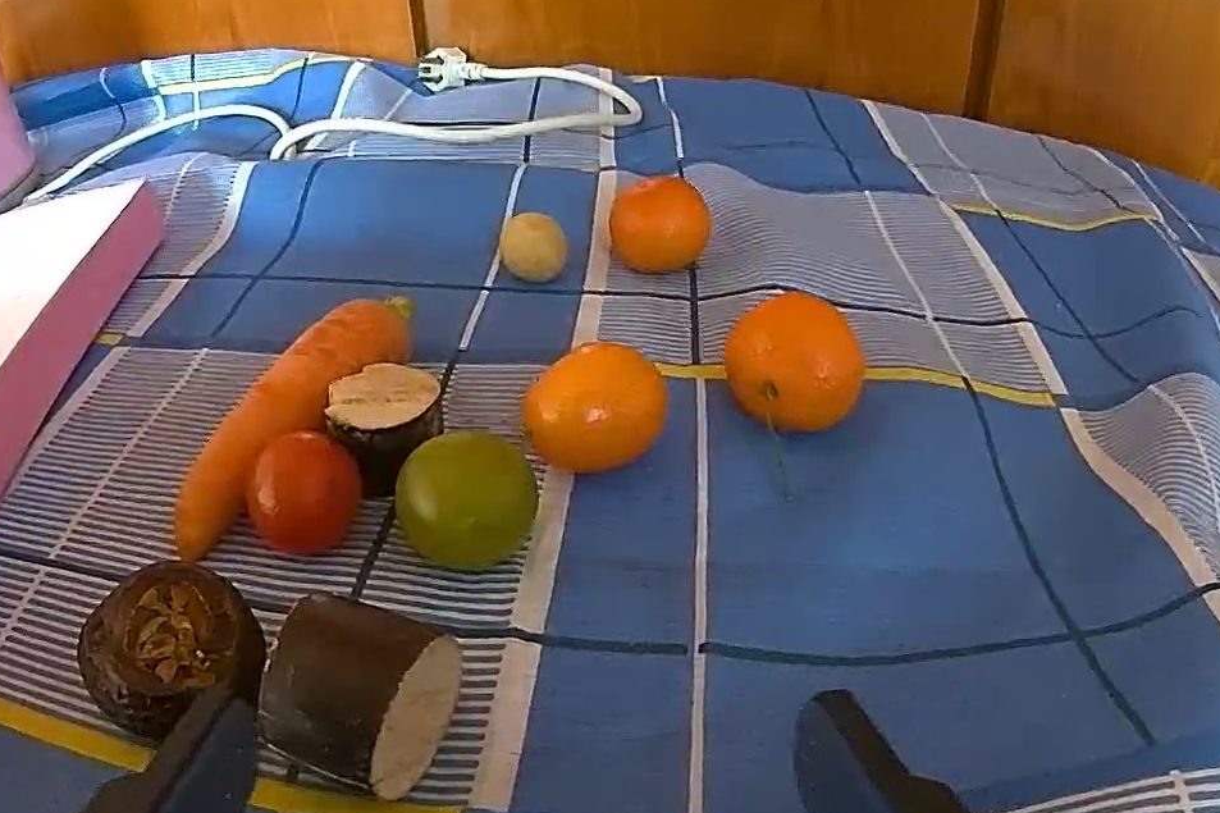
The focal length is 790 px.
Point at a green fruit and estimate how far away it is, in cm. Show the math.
Position in the image: (465, 487)
Endpoints: (396, 499), (537, 499)
Apparent size = 537 - 396 = 141 px
Real size ≈ 3.2 cm
Distance = focal length * real size / apparent size = 790 * 3.2 / 141 = 17.9 cm
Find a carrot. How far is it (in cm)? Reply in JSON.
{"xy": [365, 330], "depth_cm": 22.9}
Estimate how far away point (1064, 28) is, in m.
0.39
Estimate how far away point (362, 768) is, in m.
0.13
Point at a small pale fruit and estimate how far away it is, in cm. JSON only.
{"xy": [529, 243], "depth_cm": 28.4}
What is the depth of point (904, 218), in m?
0.32
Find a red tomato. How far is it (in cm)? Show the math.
Position in the image: (301, 487)
Endpoints: (279, 549), (327, 436)
Apparent size = sqrt((327 - 279)^2 + (549 - 436)^2) = 123 px
Real size ≈ 3.0 cm
Distance = focal length * real size / apparent size = 790 * 3.0 / 123 = 19.3 cm
